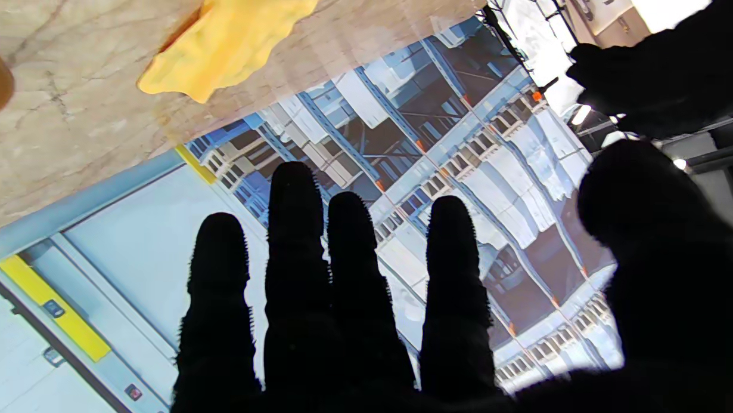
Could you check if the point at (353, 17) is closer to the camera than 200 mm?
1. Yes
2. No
2. No
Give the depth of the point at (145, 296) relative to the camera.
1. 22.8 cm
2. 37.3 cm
2. 37.3 cm
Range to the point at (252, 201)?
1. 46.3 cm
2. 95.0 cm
1. 46.3 cm
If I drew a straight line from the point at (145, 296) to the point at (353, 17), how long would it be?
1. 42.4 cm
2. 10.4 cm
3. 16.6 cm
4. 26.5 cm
1. 42.4 cm
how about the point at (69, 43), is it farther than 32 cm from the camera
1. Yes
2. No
2. No
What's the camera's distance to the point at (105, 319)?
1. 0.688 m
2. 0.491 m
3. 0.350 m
3. 0.350 m
